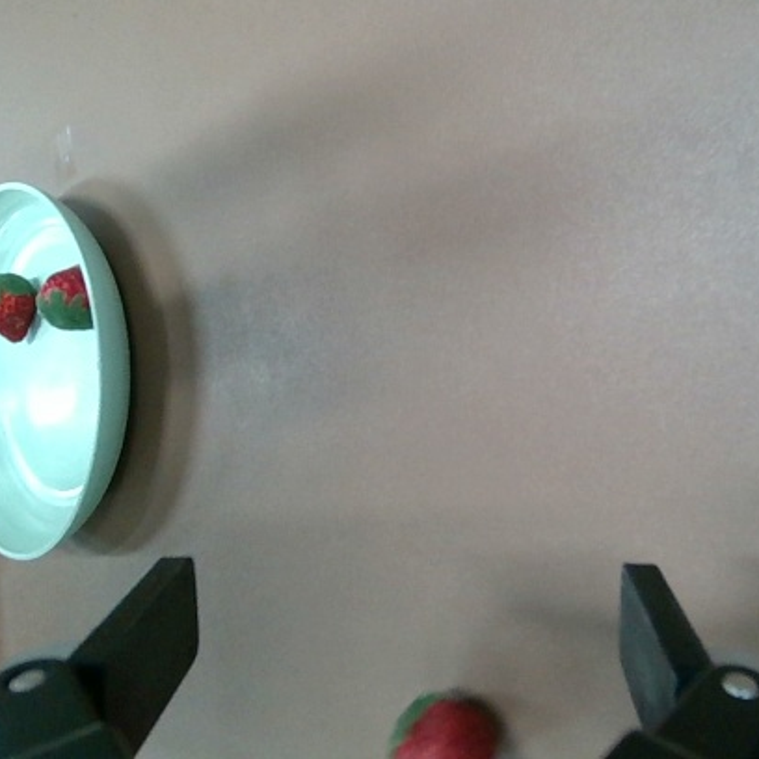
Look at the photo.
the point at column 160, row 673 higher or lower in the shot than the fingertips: Lower.
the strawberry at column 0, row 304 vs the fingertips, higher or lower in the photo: Higher.
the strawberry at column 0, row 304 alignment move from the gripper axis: Left by 0.232 meters, up by 0.040 meters.
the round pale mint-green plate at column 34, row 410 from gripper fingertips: 0.325 meters.
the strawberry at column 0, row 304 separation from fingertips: 0.325 meters.
